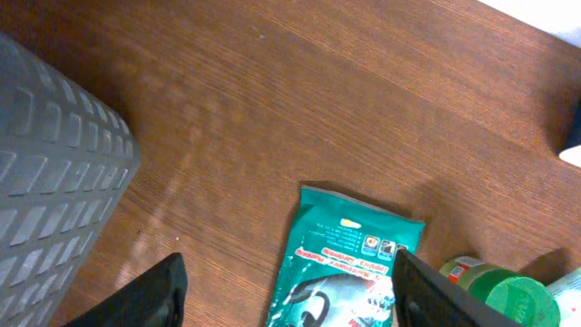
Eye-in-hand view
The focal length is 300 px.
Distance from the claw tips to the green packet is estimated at twenty-four centimetres.
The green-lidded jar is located twenty-six centimetres from the end effector's fingertips.
